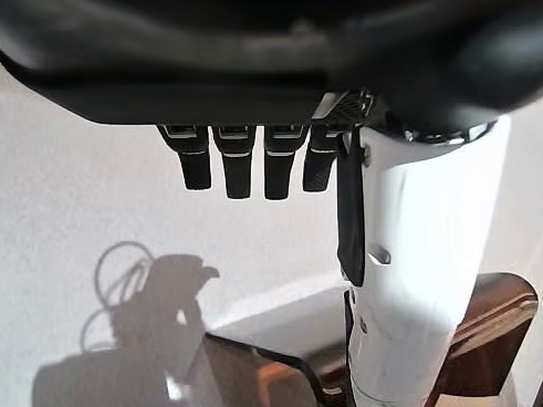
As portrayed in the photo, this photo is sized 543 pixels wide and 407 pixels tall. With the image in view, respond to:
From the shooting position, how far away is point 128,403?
0.518 m

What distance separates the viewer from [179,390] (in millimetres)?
546

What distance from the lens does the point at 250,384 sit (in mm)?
583

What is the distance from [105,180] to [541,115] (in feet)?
4.206

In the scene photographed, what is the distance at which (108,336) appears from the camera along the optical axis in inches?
21.44

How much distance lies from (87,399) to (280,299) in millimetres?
341

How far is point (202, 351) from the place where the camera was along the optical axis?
579mm

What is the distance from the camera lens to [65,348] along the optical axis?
1.708 feet

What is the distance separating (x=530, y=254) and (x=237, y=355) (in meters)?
0.788

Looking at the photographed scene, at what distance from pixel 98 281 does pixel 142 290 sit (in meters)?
0.069

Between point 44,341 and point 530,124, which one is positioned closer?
point 44,341

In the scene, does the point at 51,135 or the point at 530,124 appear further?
the point at 530,124

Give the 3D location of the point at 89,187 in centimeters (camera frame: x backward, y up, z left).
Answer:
(-63.3, 2.8, 32.6)

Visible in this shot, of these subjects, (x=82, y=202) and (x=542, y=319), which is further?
(x=542, y=319)

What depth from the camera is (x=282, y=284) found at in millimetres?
670

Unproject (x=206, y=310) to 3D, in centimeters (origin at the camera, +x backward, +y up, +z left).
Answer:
(-60.7, -18.4, 11.3)

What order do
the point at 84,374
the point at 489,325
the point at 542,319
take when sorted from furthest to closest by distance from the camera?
1. the point at 542,319
2. the point at 84,374
3. the point at 489,325

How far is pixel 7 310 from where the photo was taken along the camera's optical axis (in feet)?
1.700

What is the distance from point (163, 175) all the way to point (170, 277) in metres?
0.199

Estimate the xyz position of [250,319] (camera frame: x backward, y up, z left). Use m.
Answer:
(-0.625, -0.205, 0.038)

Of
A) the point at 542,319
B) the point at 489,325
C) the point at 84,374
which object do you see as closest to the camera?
the point at 489,325

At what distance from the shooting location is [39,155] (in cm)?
63.1

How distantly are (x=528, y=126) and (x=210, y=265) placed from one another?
106.2 cm
